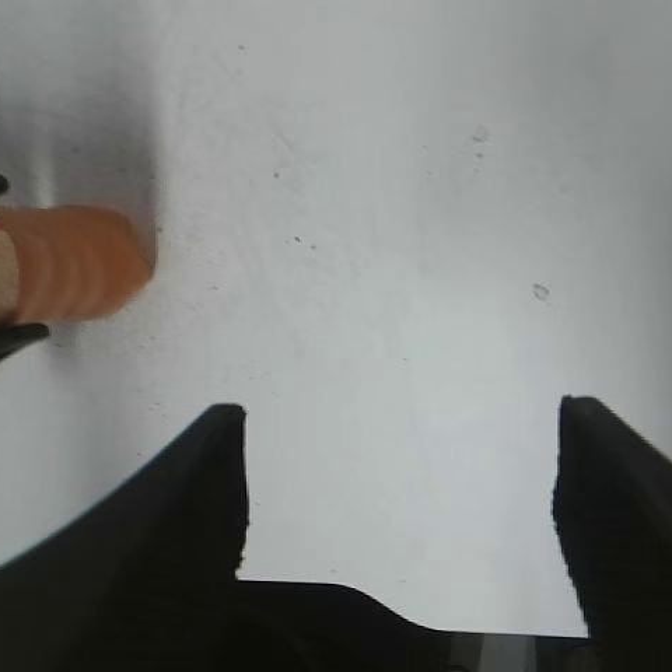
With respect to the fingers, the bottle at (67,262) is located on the left.
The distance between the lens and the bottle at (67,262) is 0.305 metres.
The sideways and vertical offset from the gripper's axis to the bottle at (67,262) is 0.144 metres to the left and 0.034 metres down.
